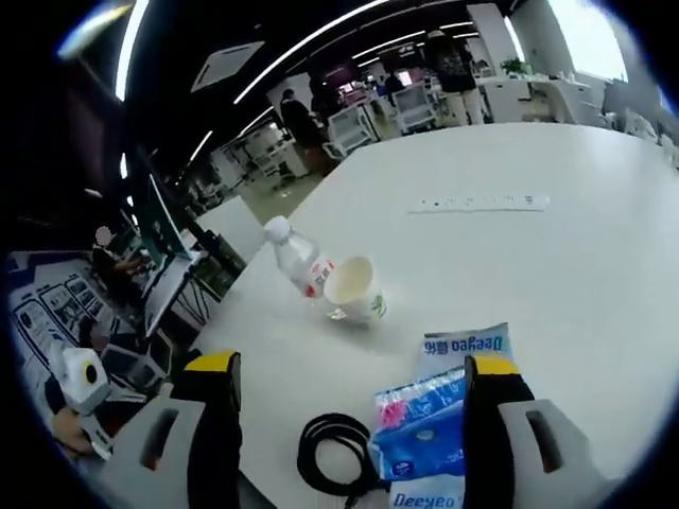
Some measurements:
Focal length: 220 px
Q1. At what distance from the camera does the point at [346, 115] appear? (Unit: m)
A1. 2.36 m

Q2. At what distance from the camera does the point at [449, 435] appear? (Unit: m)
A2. 0.14 m

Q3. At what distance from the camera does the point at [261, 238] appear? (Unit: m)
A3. 2.12 m

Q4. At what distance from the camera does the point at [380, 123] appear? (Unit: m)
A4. 3.40 m

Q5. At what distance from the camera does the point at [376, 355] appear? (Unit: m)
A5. 0.27 m

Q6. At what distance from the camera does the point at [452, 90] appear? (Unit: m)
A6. 1.69 m

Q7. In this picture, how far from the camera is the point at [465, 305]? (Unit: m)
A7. 0.26 m

